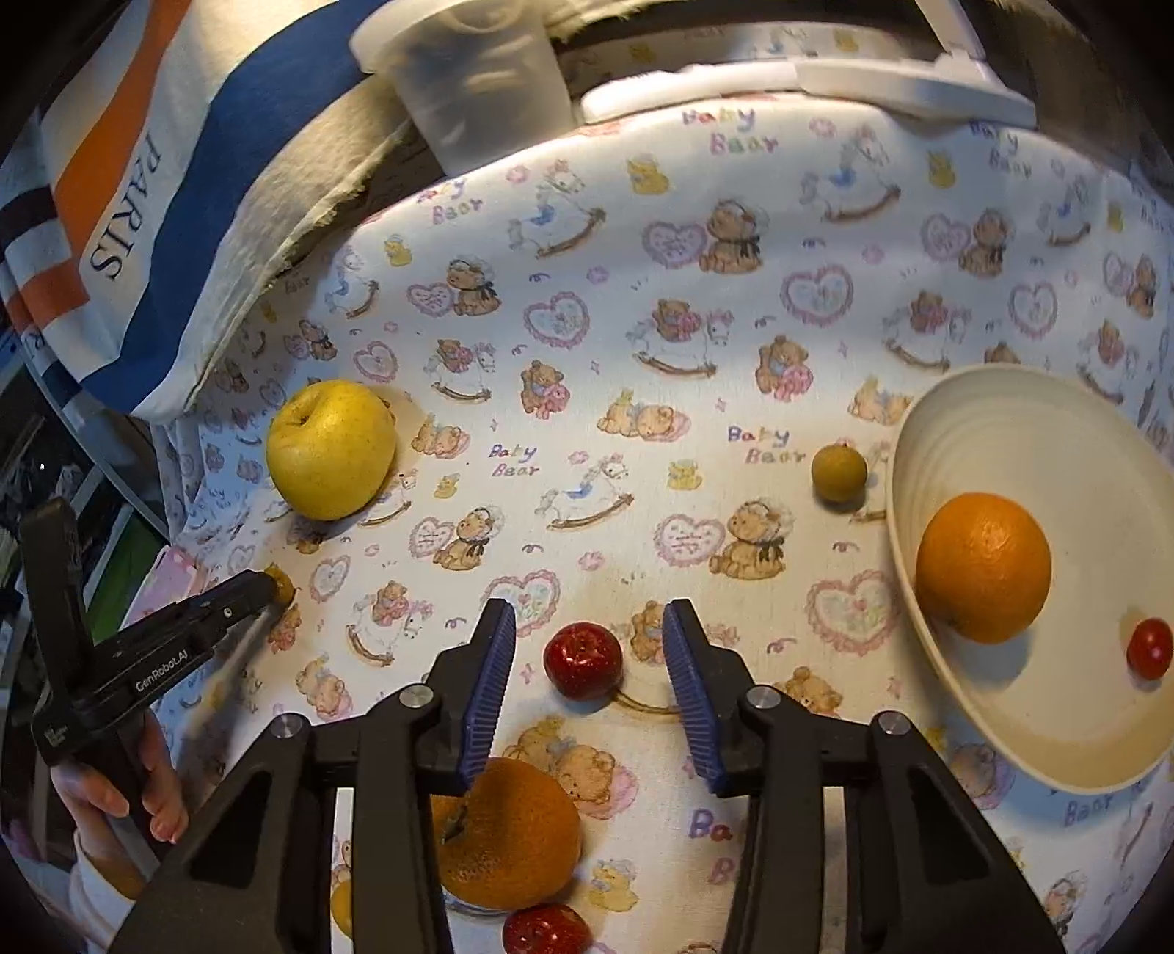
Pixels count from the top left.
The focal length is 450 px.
Getting the small red fruit located at <582, 658> to the small yellow-green fruit located at <839, 473> means moving it which way on screen, right or left?
(a) left
(b) right
(b) right
Which vertical direction in the frame gets the small red fruit located at <582, 658> over to the small yellow-green fruit located at <839, 473>?
(a) up
(b) down
(a) up
Looking at this image, is the small red fruit located at <582, 658> narrow enough for a gripper whose fingers open to 1 cm?
(a) Yes
(b) No
(b) No
